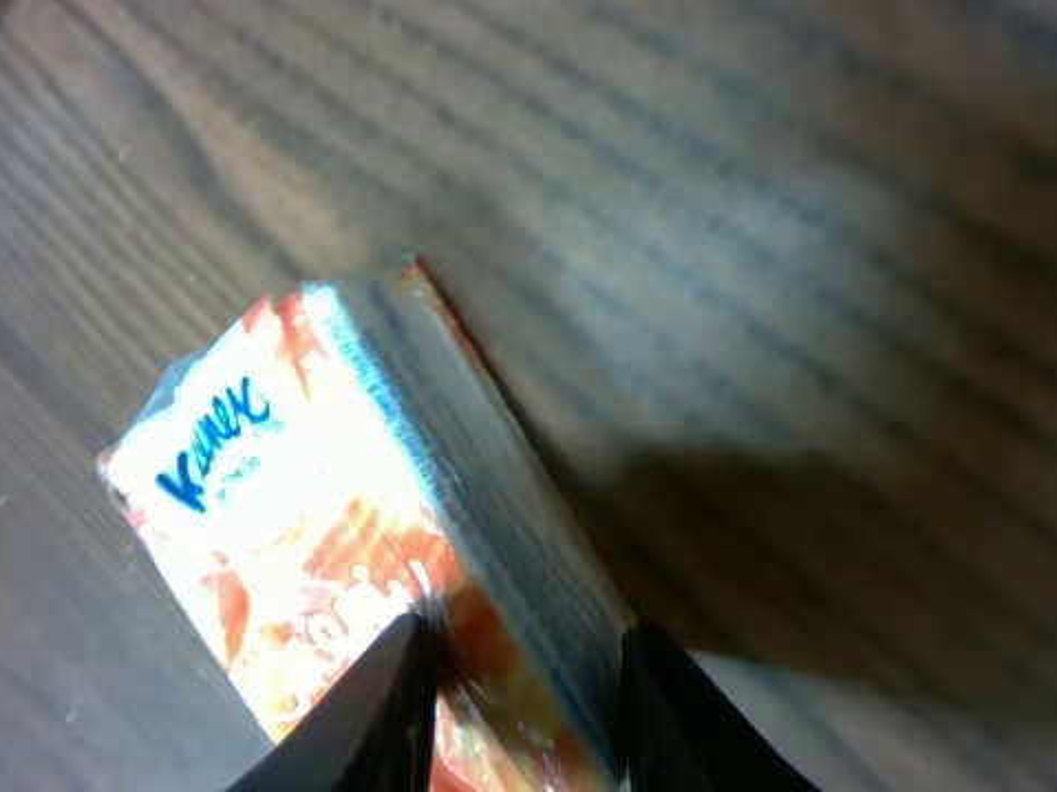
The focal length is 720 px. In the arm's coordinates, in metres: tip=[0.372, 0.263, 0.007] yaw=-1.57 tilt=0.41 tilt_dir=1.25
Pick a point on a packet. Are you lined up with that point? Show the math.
Packet: pixel (334, 495)
Going straight down, the gripper lands at: (535, 654)
Gap right in the picture ≈ -0.024 m
Gap up in the picture ≈ 0.022 m
Picture right, in the arm's axes = (cos(yaw), sin(yaw)) = (cos(-1.57), sin(-1.57)) = (0.001, -1.000)
Picture up, in the arm's axes = (-sin(yaw), cos(yaw)) = (1.000, 0.001)
Move = gap right × picture right + gap up × picture up = -0.024 × (0.001, -1.000) + 0.022 × (1.000, 0.001) = (0.022, 0.024) m
Target = tip + move = (0.372, 0.263) + (0.022, 0.024) = (0.394, 0.287) m
Length of the move = √(0.022² + 0.024²) = 0.033 m
Lined up (within 0.02 m)? 0.033 ≥ 0.02, so no
